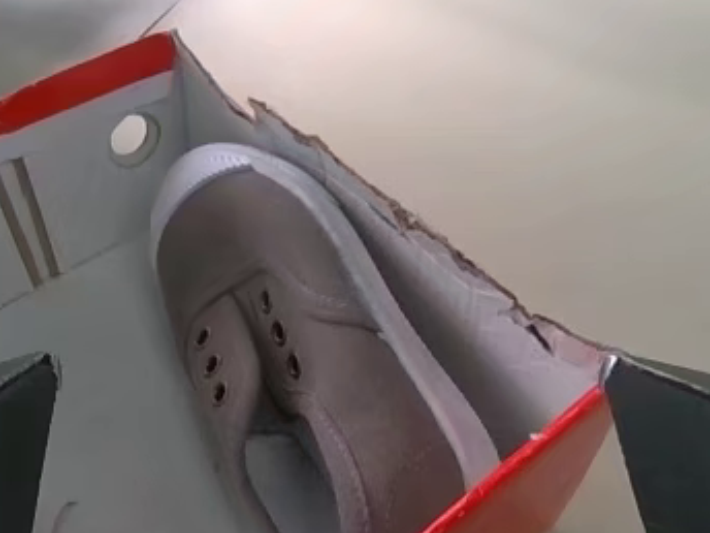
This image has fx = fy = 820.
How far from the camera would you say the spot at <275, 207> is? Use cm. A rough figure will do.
Approximately 23 cm.

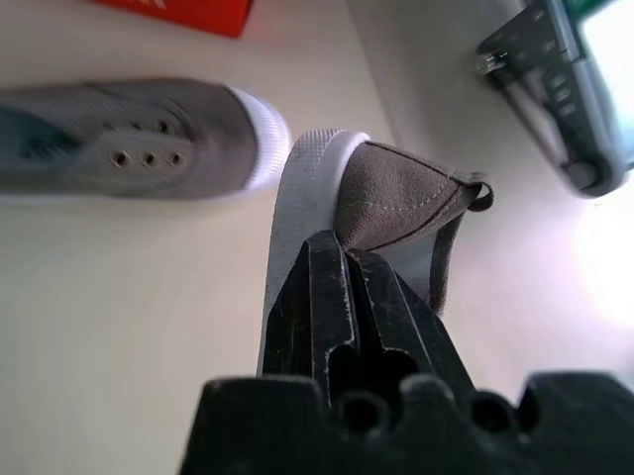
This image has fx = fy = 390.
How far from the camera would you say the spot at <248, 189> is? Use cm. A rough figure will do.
Approximately 22 cm.

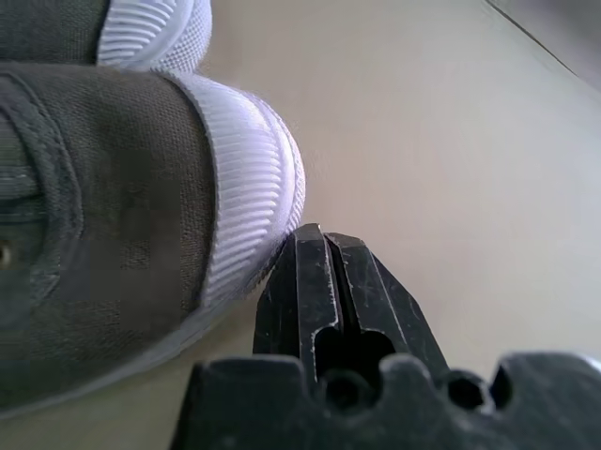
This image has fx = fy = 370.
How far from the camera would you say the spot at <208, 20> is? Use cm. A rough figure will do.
Approximately 13 cm.

